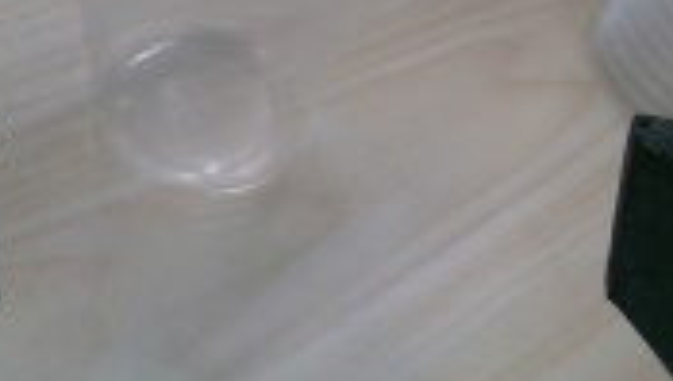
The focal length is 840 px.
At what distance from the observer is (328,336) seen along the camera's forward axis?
17.3cm

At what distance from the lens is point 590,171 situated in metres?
0.21

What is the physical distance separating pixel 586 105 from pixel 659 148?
13.4 centimetres

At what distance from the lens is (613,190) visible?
21.1cm

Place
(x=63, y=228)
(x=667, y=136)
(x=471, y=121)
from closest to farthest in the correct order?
(x=667, y=136) < (x=63, y=228) < (x=471, y=121)

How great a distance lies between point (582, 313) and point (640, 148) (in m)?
0.10

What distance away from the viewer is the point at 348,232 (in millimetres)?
186

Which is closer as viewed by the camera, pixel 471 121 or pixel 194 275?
pixel 194 275

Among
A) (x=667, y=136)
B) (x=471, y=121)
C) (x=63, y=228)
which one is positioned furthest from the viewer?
(x=471, y=121)

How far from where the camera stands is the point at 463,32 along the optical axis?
0.23 metres

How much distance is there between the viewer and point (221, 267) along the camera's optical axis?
0.573 feet

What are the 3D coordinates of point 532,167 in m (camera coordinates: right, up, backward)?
(0.046, 0.006, -0.209)

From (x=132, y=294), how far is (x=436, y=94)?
0.09m

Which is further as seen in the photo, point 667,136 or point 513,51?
point 513,51

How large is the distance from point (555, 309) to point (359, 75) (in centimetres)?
7.1

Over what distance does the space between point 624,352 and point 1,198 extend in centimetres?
13.5

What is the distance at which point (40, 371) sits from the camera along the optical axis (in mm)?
154

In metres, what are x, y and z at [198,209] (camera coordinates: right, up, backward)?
(-0.030, -0.004, -0.180)

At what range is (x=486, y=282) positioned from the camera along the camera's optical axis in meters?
0.19

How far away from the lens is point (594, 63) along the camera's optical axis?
23.2 centimetres

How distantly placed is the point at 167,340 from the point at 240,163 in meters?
0.04

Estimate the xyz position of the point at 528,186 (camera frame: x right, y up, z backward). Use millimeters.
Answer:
(44, 1, -205)
